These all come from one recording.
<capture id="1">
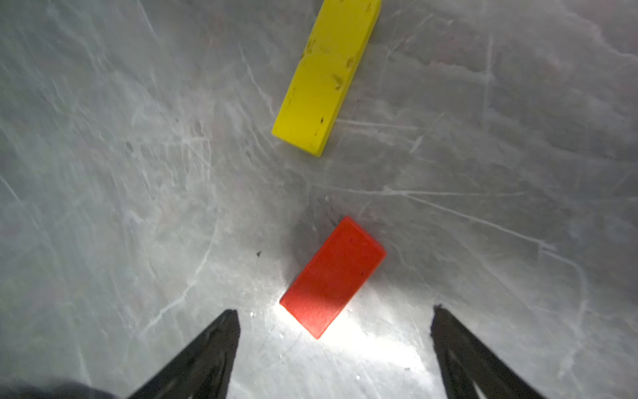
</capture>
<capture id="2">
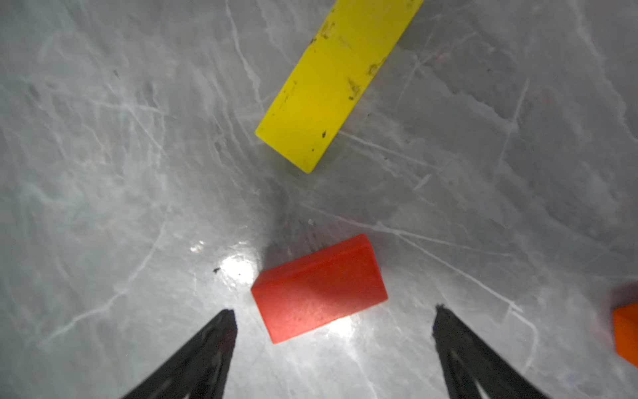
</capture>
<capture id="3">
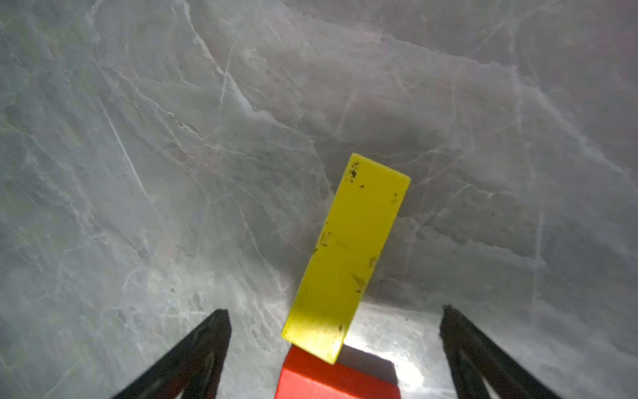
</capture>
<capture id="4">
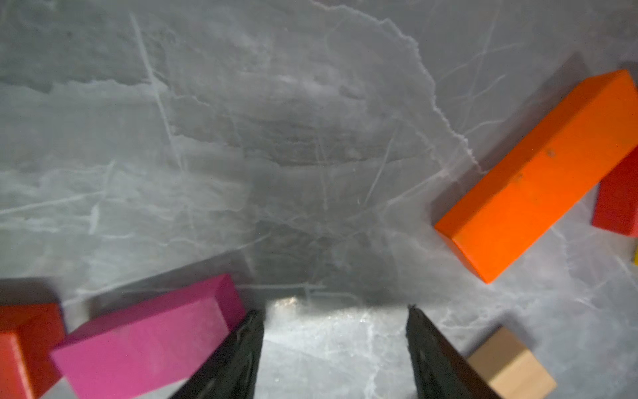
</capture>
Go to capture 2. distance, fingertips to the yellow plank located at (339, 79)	9.7 cm
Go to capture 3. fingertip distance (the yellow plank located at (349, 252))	3.0 cm
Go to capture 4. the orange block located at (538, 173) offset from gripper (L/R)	right: 8.3 cm
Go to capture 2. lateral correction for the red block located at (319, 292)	left: 0.4 cm
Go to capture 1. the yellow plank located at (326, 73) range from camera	12.3 cm
